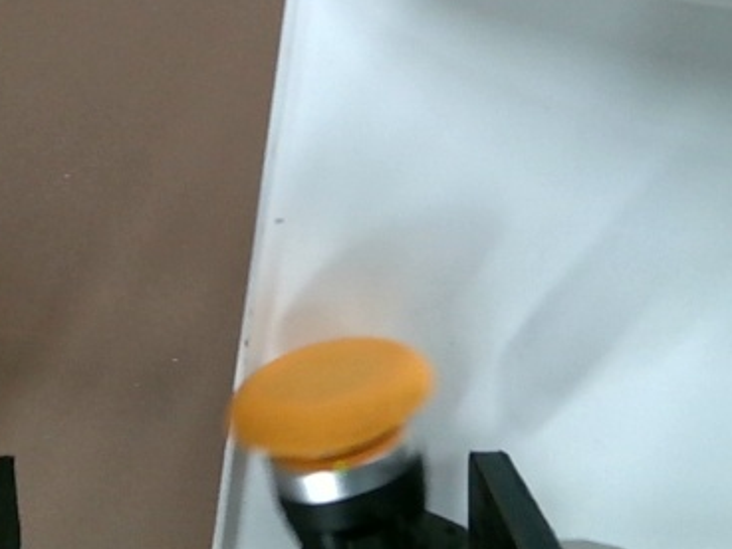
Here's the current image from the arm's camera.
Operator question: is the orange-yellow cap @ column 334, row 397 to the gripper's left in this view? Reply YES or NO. NO
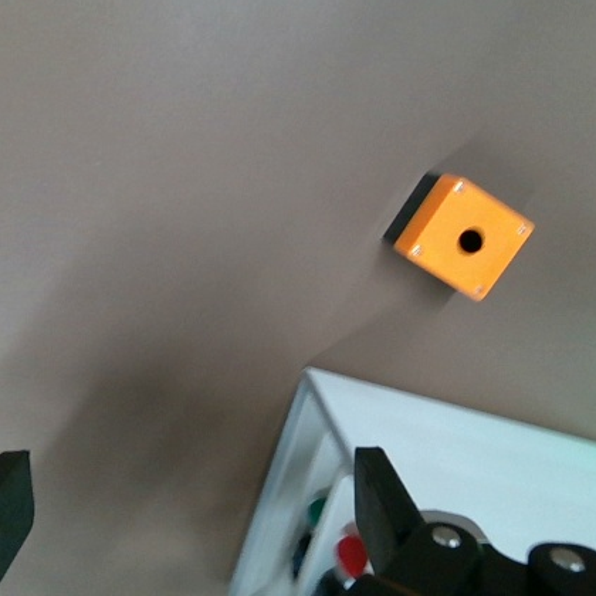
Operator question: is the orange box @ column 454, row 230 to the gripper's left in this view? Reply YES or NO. NO
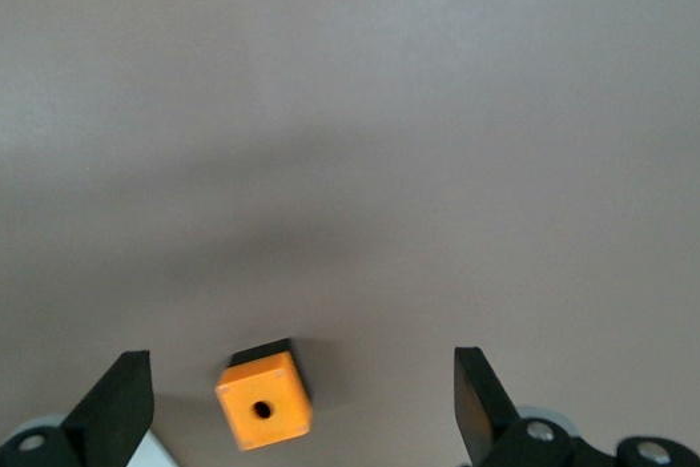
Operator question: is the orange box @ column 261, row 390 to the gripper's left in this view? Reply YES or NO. YES
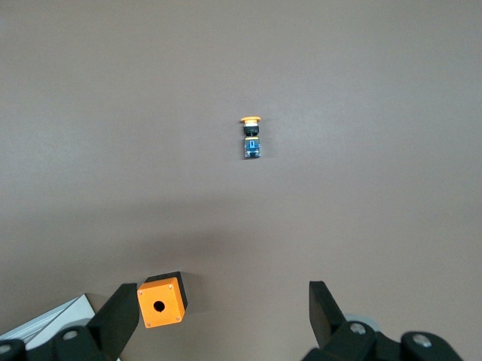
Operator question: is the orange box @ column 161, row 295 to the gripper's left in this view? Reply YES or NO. YES
